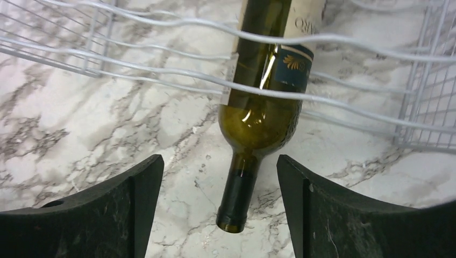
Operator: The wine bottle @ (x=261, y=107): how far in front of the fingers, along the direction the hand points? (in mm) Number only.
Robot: 50
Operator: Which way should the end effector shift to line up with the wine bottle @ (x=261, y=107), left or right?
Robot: right
